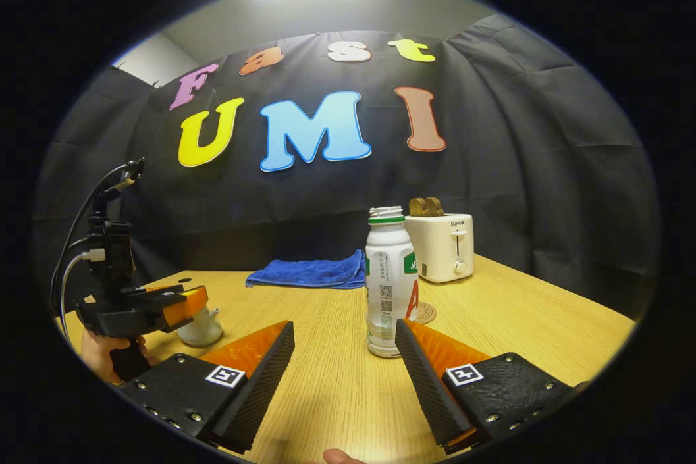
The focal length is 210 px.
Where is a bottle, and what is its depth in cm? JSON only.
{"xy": [391, 257], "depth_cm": 19.4}
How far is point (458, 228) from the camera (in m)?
0.414
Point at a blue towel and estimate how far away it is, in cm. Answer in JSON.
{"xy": [324, 273], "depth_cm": 53.3}
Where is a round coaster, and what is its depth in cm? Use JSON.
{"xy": [426, 312], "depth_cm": 30.8}
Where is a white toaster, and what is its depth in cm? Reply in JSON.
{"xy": [440, 233], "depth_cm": 41.7}
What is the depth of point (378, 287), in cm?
20.4
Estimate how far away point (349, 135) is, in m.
0.603
